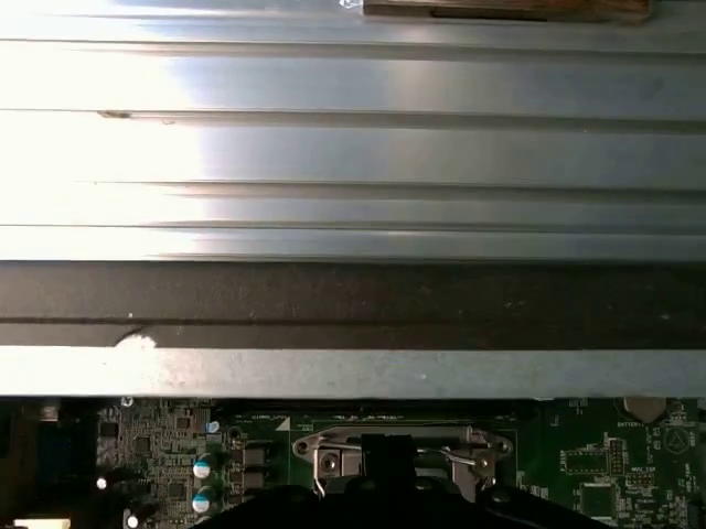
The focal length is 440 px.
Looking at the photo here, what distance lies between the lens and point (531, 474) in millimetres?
204

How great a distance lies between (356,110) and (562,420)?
0.630ft

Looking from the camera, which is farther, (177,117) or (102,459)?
(177,117)

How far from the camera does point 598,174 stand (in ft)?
0.799

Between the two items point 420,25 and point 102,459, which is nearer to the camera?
point 102,459

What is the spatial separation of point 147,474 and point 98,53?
8.85 inches

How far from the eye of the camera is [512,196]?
0.801ft

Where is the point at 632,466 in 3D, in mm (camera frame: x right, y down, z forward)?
(133, 94, 206)

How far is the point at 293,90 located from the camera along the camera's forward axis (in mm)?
243

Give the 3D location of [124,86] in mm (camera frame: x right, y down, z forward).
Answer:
(-128, -103, 241)

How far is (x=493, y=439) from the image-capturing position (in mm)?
204

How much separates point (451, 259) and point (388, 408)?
9.1cm

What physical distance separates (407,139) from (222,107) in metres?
0.105

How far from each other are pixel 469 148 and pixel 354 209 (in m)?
0.073

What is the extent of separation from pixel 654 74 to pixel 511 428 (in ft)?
0.700

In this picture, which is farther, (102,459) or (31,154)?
(31,154)

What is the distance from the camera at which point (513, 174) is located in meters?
0.244

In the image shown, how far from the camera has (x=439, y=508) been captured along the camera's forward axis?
3.95 inches

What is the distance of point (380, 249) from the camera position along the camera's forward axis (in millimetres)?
244

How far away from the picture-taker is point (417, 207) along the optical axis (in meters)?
0.244

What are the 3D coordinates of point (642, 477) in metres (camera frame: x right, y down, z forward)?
(0.138, 0.099, 0.205)
